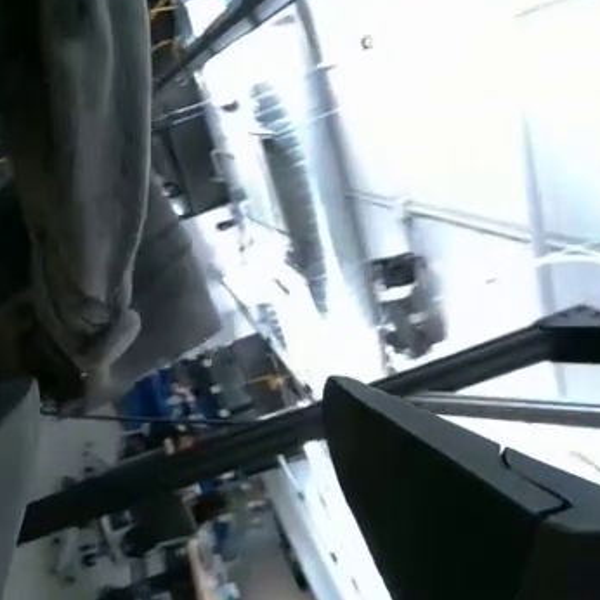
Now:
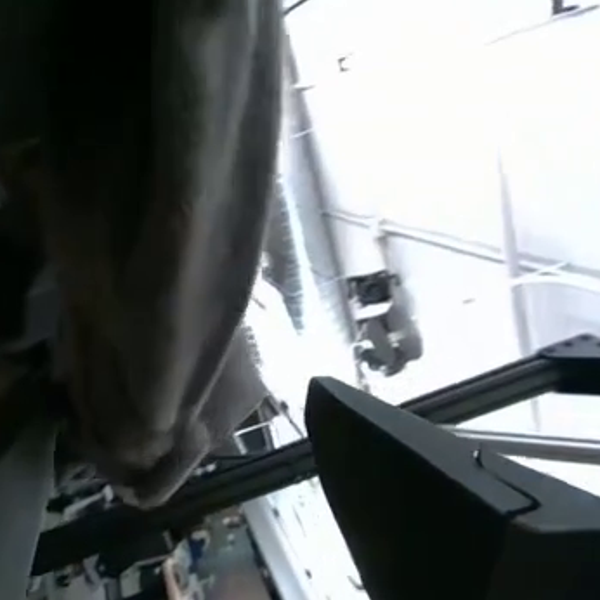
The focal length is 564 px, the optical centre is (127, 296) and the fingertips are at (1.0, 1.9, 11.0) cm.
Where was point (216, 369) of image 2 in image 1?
[132, 253]
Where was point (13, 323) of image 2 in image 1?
[22, 282]
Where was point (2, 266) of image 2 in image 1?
[12, 233]
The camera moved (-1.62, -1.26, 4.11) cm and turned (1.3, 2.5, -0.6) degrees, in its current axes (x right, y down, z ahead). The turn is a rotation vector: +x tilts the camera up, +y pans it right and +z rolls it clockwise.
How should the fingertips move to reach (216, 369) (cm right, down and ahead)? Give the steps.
Match in image 1: (132, 253)
Lens distortion: small
Corrected for the turn = (132, 253) rotated by (-1.3, -2.5, 0.6) degrees = (108, 266)
Parallax in x = 108 - 216 = -108 px
Pixels from centre = 108 - 127 = -19 px
Depth = (focal length * move right - pixels from centre * move ahead) / parallax = (564 * (-1.62) - (-19) * 4.11) / (-108) = (-913.68 - (-78.09)) / (-108) = -835.59 / (-108) = 7.7 cm
Right of the camera = (x - centre x) * depth / focal length = (216 - 127) * 7.7 / 564 = 1.2 cm
Down from the camera = (y - centre y) * depth / focal length = (369 - 296) * 7.7 / 564 = 1.0 cm
From the fingertips = (right, down, depth) - fingertips = (1.2, 1.0, 7.7) - (1.0, 1.9, 11.0) = (0.2, -0.9, -3.3) cm
Would closing now pinch that exact spot? no
